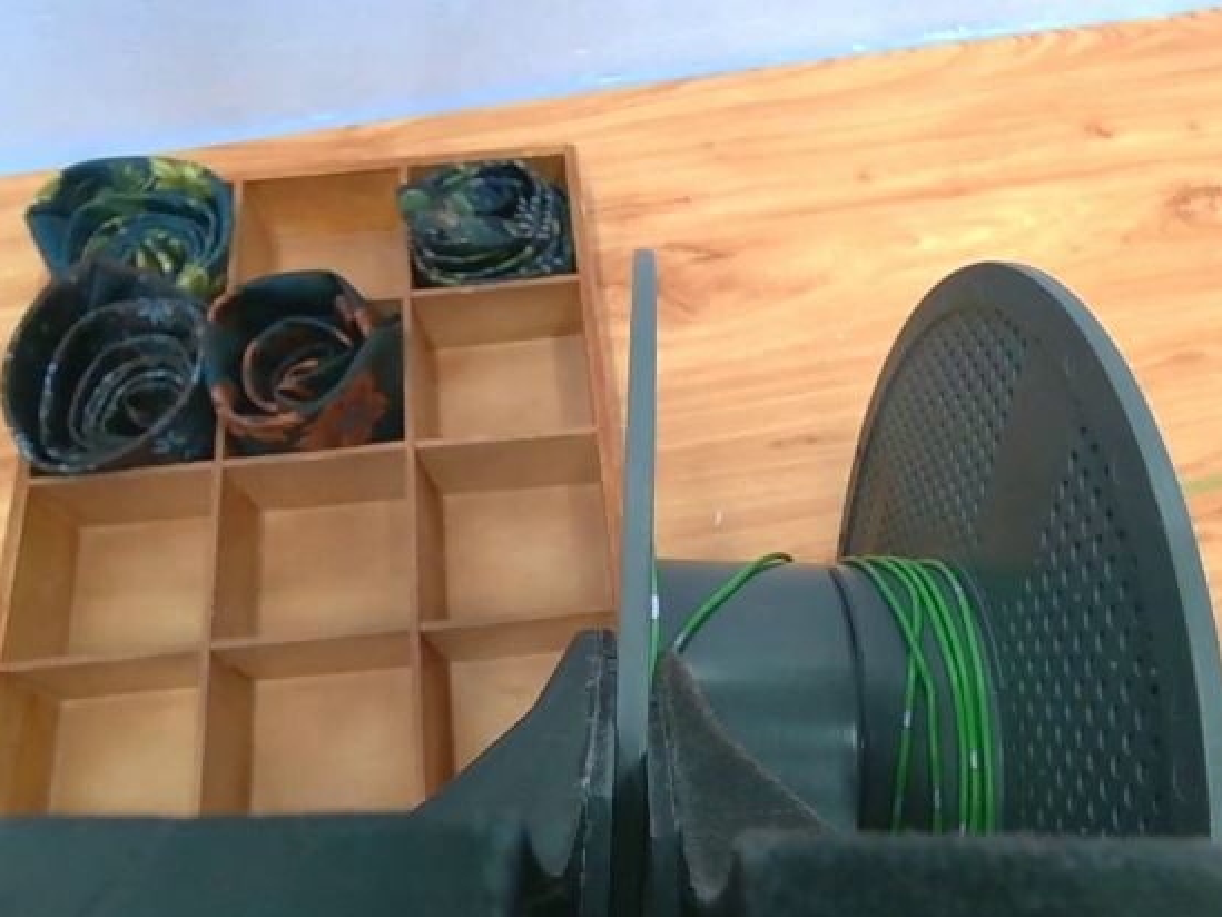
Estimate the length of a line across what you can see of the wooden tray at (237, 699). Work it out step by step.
Real size ≈ 25.9 cm
Opposite edges: (17, 491), (607, 476)
Size in the image = √((607 - 17)² + (491 - 476)²) = 590 px
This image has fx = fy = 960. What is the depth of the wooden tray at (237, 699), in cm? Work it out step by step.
Distance from the camera = focal length · real size / size in the image = 960 · 25.9 / 590 = 42.1 cm
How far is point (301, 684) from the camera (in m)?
0.423
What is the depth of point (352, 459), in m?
0.423
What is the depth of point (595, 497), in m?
0.461
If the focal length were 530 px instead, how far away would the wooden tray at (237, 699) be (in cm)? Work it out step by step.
Distance from the camera = focal length · real size / size in the image = 530 · 25.9 / 590 = 23.3 cm
